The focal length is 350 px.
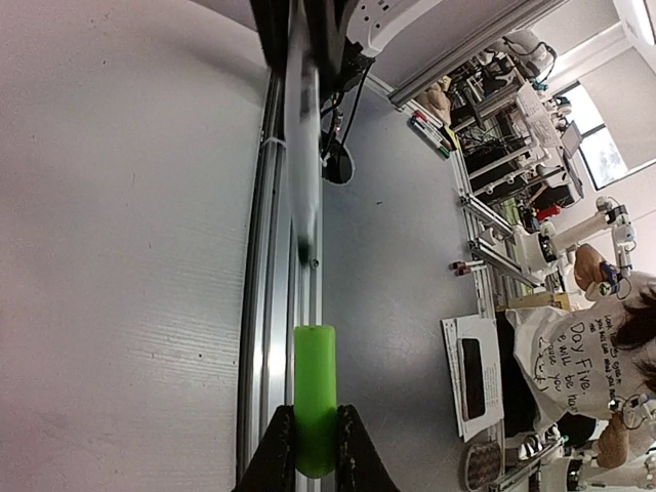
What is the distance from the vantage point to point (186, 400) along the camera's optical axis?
297mm

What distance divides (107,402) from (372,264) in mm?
393

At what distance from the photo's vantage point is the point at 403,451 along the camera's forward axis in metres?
0.425

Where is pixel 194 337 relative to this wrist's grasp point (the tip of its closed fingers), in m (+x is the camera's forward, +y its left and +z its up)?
(0.233, 0.126, -0.047)

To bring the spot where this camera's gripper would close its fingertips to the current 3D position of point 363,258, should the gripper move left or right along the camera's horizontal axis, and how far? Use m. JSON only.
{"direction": "right", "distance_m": 0.064}

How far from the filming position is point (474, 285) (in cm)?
69.8

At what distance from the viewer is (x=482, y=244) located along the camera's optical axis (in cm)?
74.0

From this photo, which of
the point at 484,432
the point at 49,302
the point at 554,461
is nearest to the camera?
the point at 49,302

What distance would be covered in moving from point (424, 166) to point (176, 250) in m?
0.572

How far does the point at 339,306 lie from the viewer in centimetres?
44.8

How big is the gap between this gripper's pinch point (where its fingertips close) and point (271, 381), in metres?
0.278

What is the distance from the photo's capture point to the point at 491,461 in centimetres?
50.9

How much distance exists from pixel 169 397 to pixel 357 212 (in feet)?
1.212

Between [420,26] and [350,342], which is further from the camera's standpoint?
[420,26]

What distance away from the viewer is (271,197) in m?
0.436

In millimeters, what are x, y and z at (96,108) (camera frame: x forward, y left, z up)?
(331, 259, 153)

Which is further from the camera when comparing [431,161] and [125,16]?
[431,161]

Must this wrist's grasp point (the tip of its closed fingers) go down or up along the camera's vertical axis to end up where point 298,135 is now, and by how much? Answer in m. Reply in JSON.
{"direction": "up", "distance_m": 0.079}

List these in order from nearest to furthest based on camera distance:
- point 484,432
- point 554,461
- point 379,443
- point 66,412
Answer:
point 66,412
point 379,443
point 484,432
point 554,461

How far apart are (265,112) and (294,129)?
45.3cm

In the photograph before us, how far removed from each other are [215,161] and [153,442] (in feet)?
1.067

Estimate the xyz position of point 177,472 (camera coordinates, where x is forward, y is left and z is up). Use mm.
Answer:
(262, 134, -221)

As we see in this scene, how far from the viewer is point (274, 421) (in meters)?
0.082

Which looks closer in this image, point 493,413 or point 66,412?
point 66,412

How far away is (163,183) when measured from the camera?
360 millimetres

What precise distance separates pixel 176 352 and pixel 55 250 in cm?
15.4

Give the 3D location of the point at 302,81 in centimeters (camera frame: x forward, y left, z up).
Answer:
(9.0, 0.4, 4.4)
